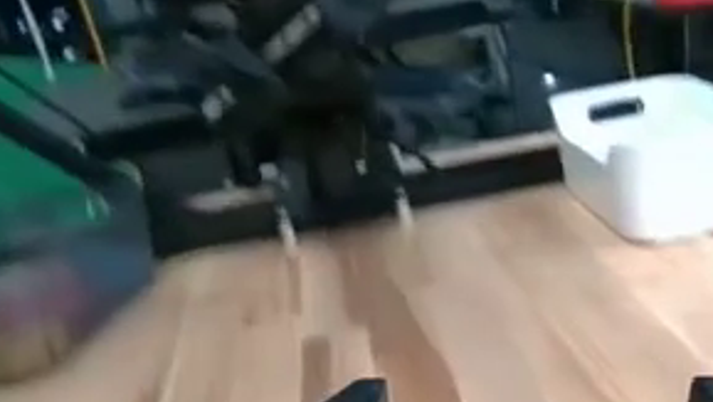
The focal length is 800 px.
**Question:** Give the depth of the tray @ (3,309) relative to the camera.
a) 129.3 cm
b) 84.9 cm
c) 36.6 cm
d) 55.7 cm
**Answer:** d) 55.7 cm

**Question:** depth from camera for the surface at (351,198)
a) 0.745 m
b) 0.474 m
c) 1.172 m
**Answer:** a) 0.745 m

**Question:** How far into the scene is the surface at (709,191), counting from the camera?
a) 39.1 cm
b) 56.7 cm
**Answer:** b) 56.7 cm

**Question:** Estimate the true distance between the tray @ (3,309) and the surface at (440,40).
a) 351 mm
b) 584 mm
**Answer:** a) 351 mm

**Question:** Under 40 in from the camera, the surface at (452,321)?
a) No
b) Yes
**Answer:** b) Yes

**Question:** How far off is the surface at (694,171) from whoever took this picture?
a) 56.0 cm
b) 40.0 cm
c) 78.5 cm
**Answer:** a) 56.0 cm

